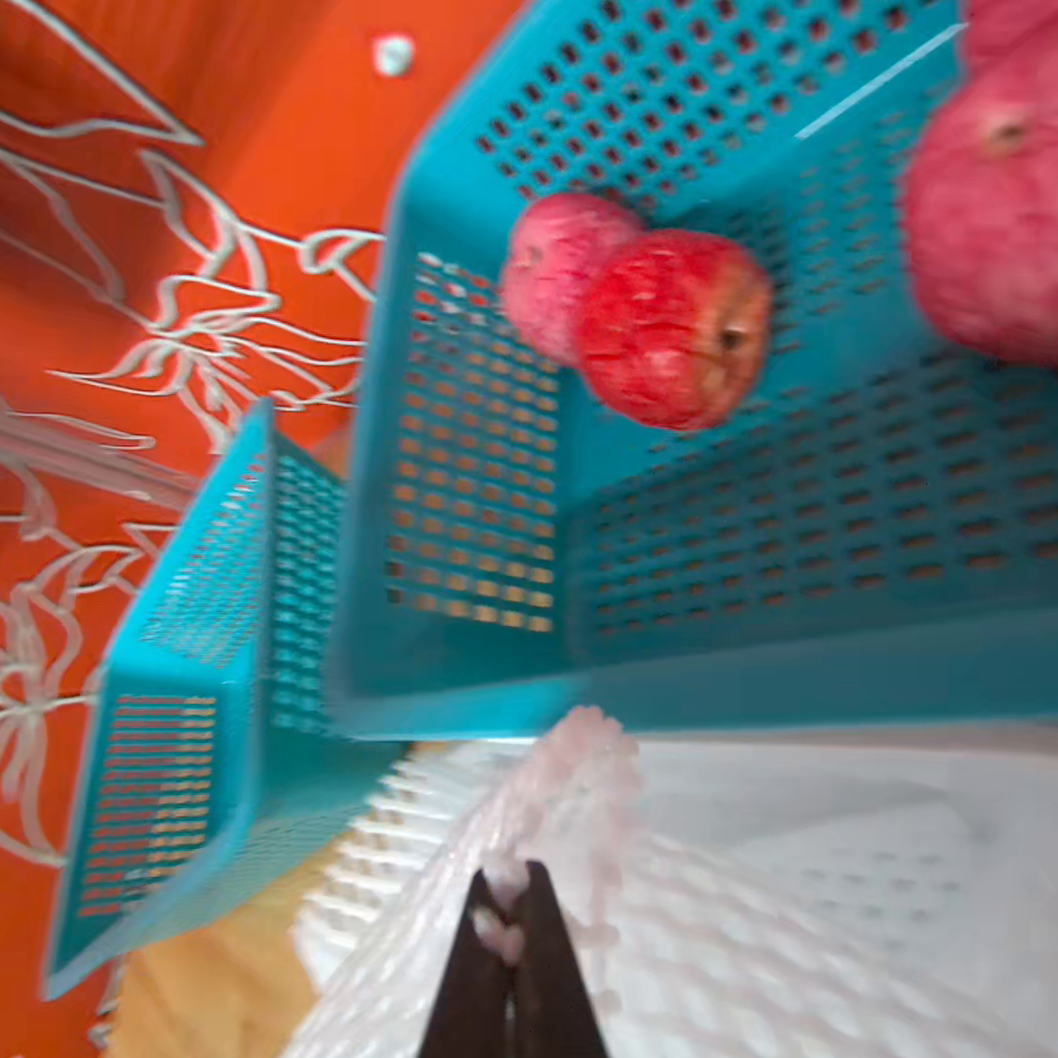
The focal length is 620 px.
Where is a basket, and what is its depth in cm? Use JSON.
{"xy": [944, 536], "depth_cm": 18.3}
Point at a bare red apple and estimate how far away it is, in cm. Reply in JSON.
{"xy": [677, 307], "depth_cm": 21.0}
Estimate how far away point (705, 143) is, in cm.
26.9
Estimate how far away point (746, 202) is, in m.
0.273
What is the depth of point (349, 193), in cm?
36.7
